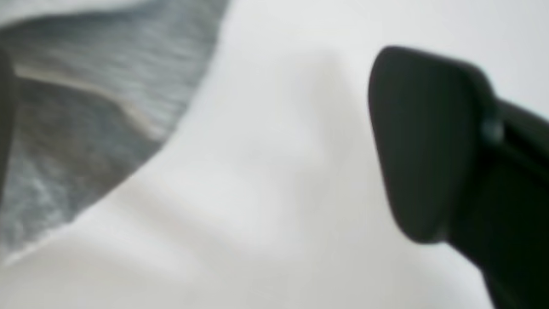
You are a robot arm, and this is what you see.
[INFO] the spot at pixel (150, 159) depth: 5.9 inches
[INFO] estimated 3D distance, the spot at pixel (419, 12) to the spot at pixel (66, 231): 5.2 inches
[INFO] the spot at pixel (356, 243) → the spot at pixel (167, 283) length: 2.3 inches
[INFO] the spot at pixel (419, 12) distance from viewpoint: 6.0 inches
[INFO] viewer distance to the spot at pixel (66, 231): 5.8 inches
